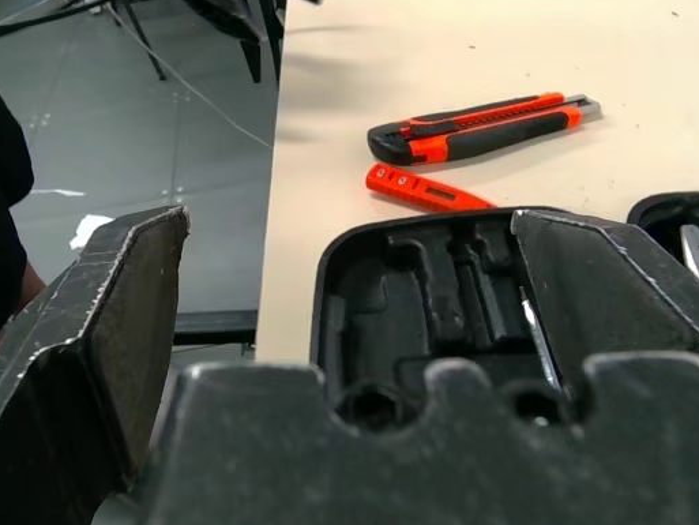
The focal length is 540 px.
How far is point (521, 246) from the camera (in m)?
0.10
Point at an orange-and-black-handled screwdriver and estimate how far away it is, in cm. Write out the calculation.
Pixel: (478, 130)
Opposite edges: (373, 150), (600, 107)
Size in pixels = sqrt((600 - 373)^2 + (150 - 107)^2) = 231 px
Real size ≈ 15.2 cm
Depth = focal length * real size / size in pixels = 540 * 15.2 / 231 = 35.5 cm
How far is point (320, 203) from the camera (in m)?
0.33
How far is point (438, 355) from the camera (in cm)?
24.3
